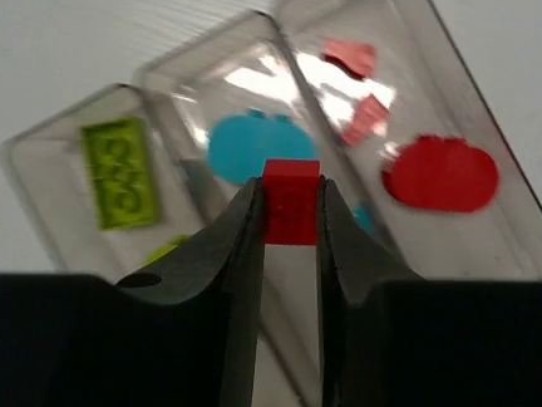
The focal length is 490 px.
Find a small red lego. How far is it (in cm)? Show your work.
Pixel: (290, 179)
Endpoints: (291, 160), (291, 244)
Size in pixels = 244 − 160 = 84 px
Real size ≈ 2.5 cm
Depth = focal length × real size ÷ size in pixels = 490 × 2.5 ÷ 84 = 14.6 cm
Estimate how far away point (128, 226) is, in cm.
28.9
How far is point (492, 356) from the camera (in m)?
0.031
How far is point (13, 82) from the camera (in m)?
0.314
